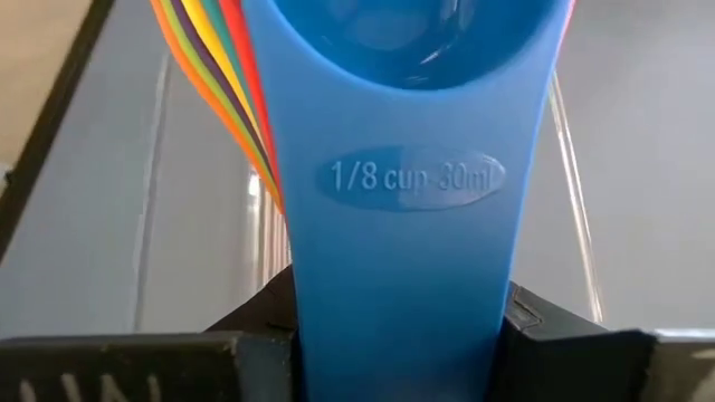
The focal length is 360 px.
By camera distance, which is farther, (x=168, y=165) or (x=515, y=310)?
(x=168, y=165)

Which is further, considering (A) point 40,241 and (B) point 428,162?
(A) point 40,241

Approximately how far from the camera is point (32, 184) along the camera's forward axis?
216 millimetres

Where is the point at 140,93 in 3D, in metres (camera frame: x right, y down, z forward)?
(-0.139, -0.070, 0.231)

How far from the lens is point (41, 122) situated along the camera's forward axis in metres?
0.227

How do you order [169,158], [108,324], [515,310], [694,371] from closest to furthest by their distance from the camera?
[694,371]
[515,310]
[108,324]
[169,158]

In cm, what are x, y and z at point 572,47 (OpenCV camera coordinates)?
(14.1, -10.2, 23.6)

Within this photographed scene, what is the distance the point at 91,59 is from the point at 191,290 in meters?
0.172

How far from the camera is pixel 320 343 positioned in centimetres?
6.4

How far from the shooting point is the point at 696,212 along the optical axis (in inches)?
8.11

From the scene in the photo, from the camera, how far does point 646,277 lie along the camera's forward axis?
0.197 metres

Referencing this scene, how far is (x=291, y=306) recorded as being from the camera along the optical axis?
6.7 centimetres

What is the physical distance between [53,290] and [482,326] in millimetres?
235

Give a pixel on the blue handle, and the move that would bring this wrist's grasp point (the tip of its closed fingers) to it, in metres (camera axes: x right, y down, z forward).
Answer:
(412, 223), offset (-0.002, -0.015, -0.052)

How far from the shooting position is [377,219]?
57 millimetres

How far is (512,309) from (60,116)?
0.918 feet

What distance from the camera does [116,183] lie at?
0.215 m
